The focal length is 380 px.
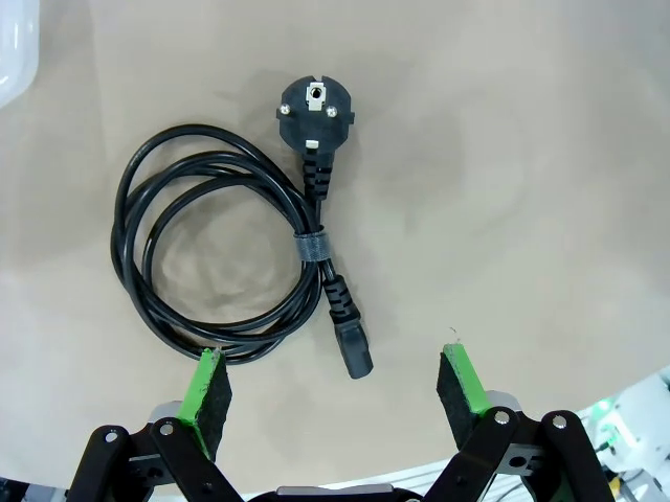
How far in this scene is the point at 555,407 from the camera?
283 millimetres

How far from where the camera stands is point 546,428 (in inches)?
3.48

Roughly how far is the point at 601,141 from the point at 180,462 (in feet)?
0.933

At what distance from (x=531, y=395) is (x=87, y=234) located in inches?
13.78

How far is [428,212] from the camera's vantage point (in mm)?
212

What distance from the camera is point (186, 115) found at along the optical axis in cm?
18.4

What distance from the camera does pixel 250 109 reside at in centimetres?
18.6

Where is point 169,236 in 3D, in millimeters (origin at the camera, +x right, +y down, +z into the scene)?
(-95, -13, 205)

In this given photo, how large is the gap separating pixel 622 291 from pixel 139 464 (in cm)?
33.4

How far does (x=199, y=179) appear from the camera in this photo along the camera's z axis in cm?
19.6

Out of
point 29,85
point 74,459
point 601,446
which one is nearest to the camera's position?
point 29,85

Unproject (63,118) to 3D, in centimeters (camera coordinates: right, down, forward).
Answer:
(-16.1, -8.4, 17.5)

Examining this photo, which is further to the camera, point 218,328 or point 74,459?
point 74,459

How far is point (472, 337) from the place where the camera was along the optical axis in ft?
0.803

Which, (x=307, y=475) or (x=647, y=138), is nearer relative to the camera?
(x=647, y=138)

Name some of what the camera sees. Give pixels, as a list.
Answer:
- cord (311, 247)

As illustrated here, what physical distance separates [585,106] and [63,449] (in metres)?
0.513

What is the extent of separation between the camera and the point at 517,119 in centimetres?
19.7
